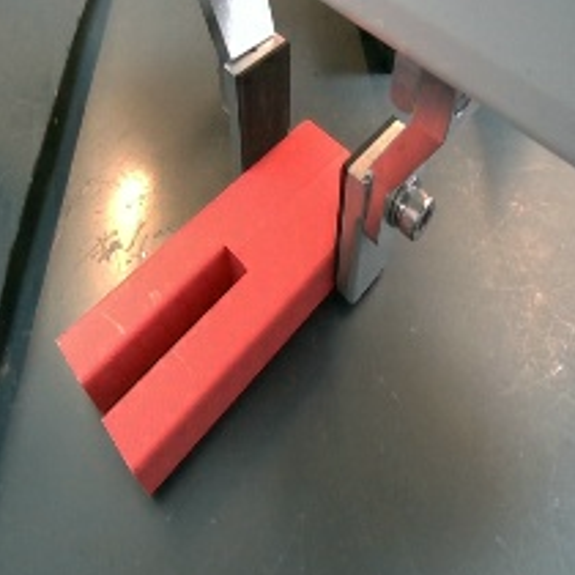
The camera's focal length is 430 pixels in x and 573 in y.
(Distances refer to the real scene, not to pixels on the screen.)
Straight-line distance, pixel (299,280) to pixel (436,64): 2.5 in.
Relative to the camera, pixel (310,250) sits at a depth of 5.0 in.
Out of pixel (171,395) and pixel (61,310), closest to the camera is pixel (171,395).
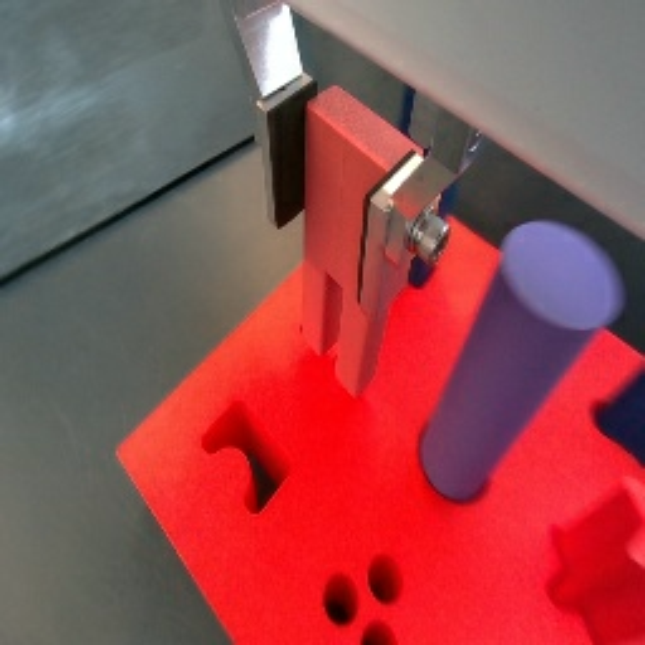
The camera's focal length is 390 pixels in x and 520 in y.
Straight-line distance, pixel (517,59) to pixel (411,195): 1.7 in.
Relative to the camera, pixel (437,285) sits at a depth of 9.7 in.
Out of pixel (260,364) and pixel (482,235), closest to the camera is pixel (260,364).
